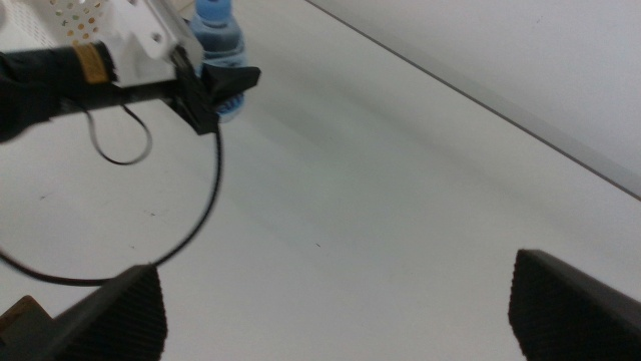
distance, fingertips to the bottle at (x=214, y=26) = 35 cm.
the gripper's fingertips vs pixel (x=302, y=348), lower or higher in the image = Higher.
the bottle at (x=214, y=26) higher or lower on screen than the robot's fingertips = Higher.
